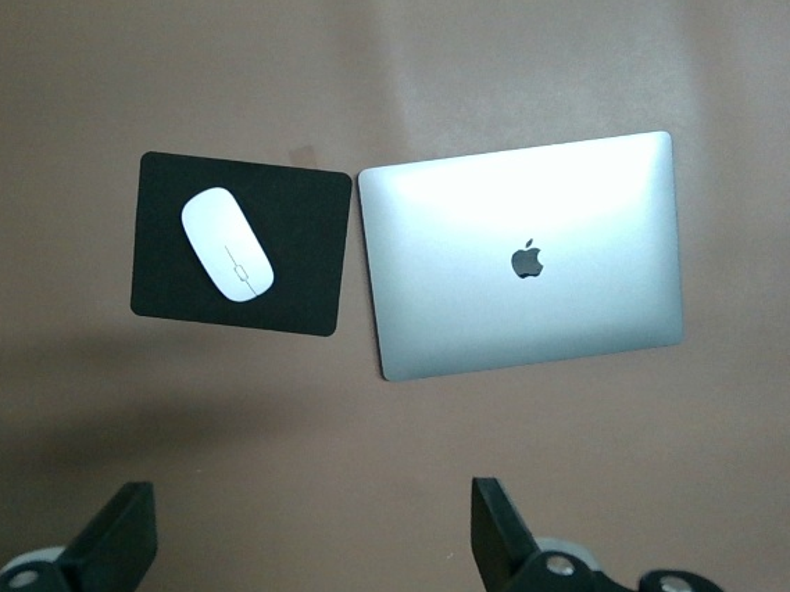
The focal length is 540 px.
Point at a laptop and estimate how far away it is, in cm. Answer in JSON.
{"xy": [526, 255], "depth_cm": 52.2}
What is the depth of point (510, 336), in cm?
53.0
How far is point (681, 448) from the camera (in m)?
0.550
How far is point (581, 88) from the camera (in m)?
0.510
